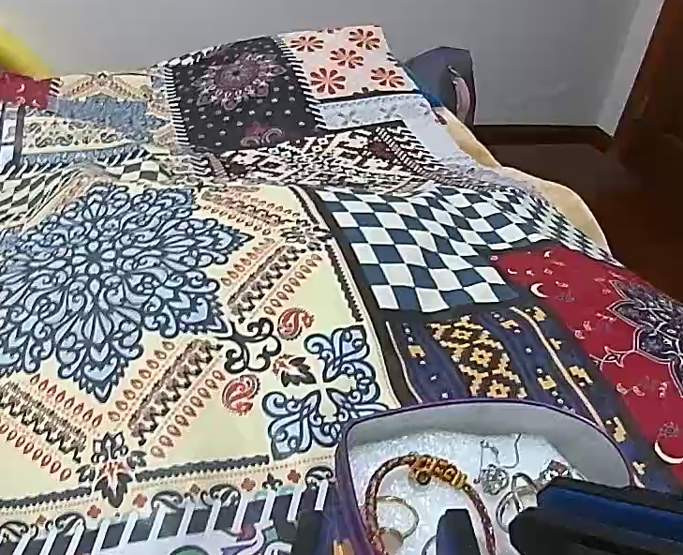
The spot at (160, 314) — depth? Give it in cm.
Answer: About 21.9 centimeters.
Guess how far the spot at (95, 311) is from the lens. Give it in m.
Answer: About 0.218 meters.
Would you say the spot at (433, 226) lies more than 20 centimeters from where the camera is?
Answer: Yes.
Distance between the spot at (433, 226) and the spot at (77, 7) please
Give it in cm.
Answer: About 99.6 centimeters.
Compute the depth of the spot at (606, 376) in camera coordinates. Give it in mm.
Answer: About 235 millimeters.
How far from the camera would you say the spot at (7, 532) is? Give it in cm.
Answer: About 14.9 centimeters.
